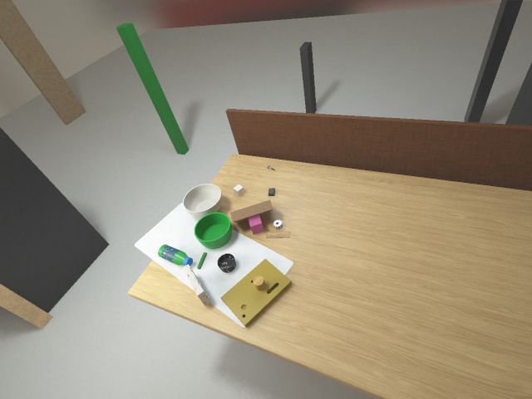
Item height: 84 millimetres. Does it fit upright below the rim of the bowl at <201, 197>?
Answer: No.
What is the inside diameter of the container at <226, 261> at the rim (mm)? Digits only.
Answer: 55
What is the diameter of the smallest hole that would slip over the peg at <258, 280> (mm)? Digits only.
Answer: 31
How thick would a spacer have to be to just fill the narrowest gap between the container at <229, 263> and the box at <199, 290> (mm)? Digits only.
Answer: 72
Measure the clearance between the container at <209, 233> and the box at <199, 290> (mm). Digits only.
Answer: 94
